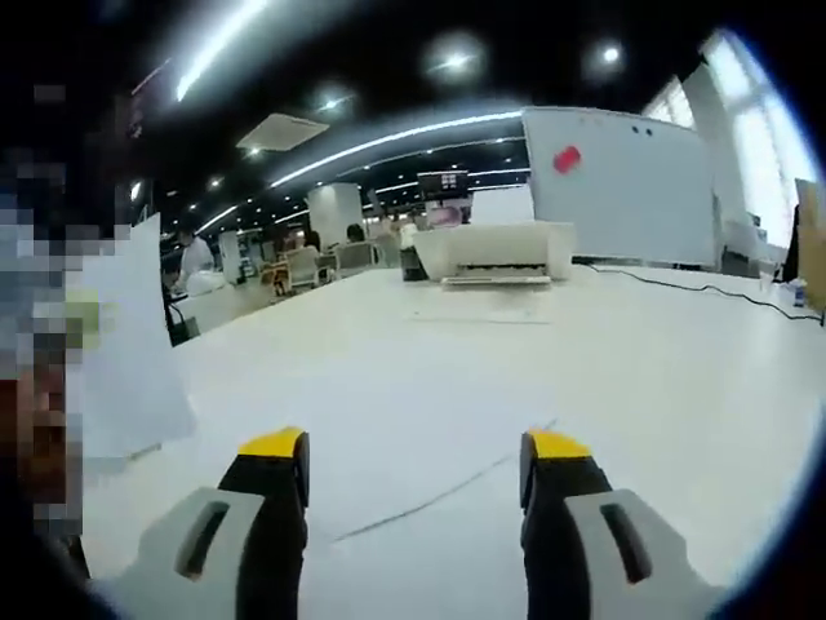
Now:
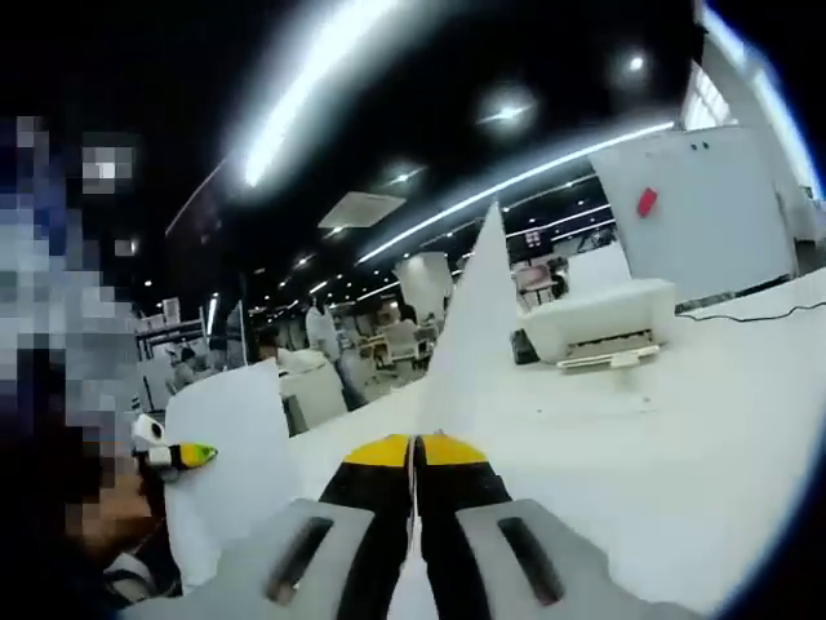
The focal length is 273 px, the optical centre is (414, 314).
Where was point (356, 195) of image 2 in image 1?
[280, 117]
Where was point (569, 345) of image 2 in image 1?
[459, 266]
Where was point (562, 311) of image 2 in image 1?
[454, 231]
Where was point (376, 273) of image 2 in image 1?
[287, 199]
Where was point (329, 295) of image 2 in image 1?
[238, 220]
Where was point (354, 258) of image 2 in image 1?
[266, 182]
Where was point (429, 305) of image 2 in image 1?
[334, 233]
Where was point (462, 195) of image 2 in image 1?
[389, 130]
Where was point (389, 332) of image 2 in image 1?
[291, 258]
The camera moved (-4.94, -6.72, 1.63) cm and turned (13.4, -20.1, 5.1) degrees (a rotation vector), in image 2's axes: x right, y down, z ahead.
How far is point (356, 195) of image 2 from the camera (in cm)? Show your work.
In image 1: (280, 117)
Lens distortion: too large to triangulate
Depth ~ 281.2 cm
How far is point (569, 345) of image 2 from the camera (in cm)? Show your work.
In image 1: (459, 266)
Lens distortion: too large to triangulate
Depth ~ 62.8 cm
